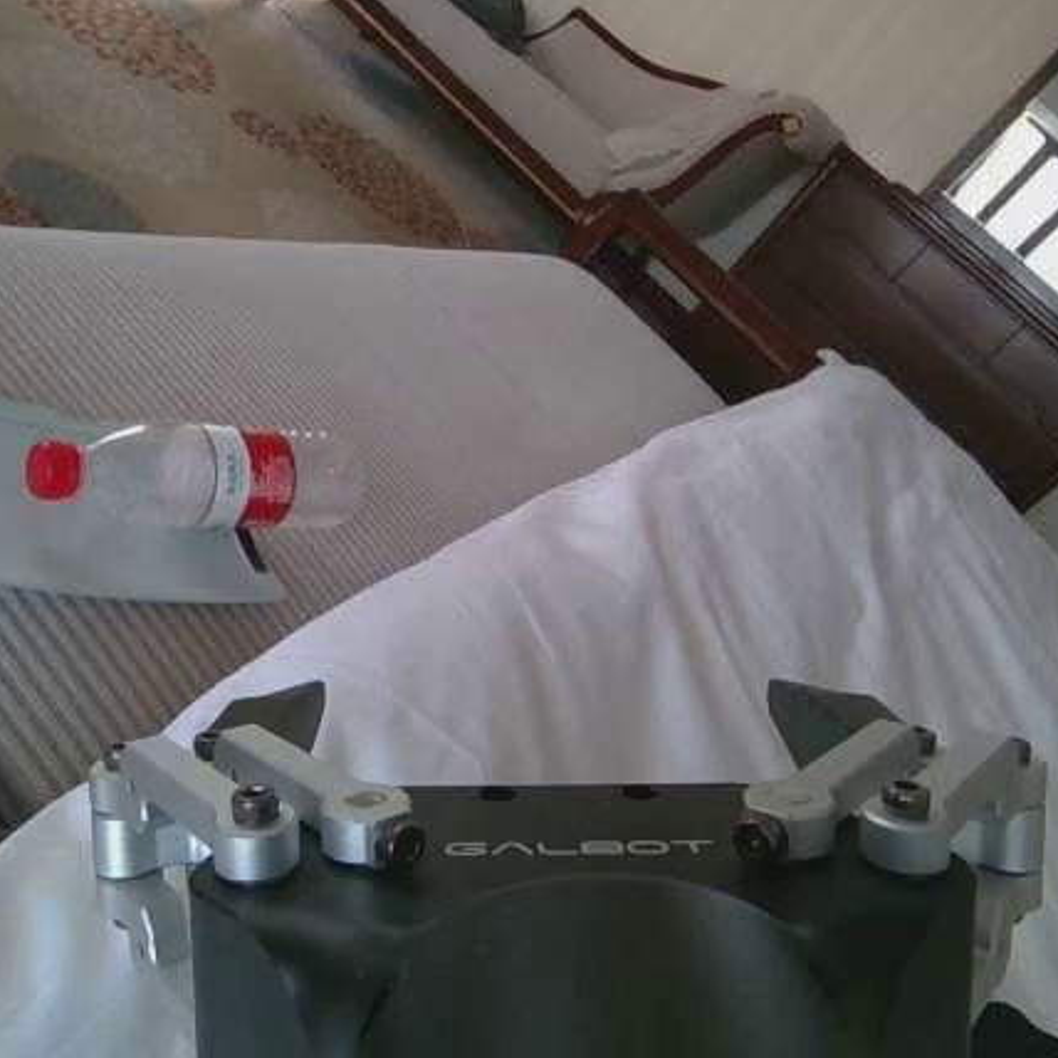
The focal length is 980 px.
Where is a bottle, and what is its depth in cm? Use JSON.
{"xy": [184, 473], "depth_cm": 55.6}
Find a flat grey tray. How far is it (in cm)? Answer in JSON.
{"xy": [1, 547], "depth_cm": 49.0}
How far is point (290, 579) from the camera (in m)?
0.626
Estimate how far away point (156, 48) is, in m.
2.443
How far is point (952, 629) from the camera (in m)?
0.860
